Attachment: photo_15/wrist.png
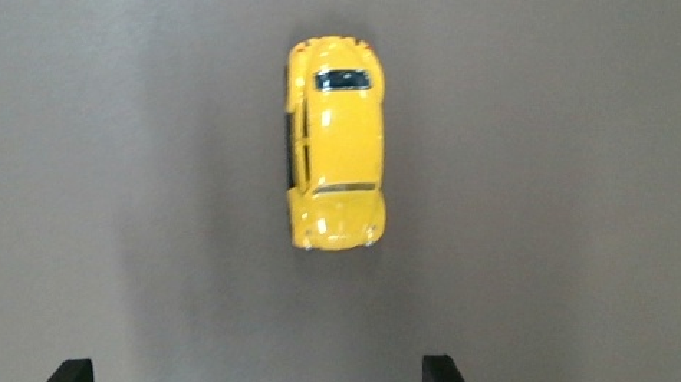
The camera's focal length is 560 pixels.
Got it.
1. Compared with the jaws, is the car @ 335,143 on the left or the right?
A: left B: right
B
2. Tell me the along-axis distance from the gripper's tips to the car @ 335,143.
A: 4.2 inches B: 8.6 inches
A
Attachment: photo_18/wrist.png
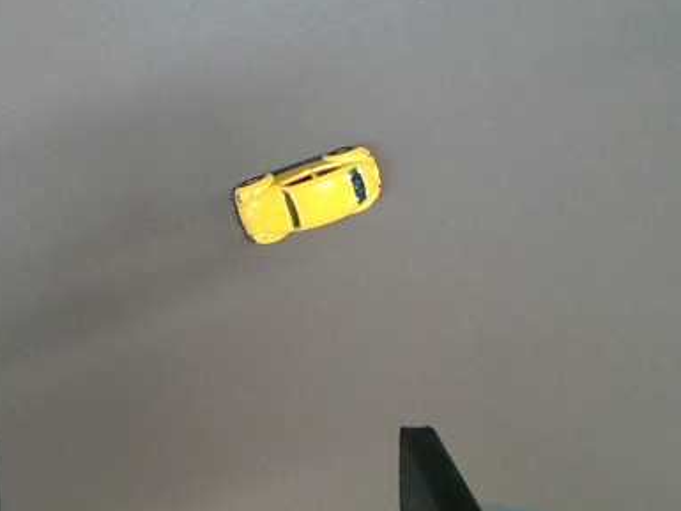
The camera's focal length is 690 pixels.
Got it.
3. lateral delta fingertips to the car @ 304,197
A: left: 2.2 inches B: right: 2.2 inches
B
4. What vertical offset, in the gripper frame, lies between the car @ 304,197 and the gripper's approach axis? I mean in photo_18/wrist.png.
up: 0.7 inches
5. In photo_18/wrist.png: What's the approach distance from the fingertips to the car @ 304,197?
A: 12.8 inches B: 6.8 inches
A
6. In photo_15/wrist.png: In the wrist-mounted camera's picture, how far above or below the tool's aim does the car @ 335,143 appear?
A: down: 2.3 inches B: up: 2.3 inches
B
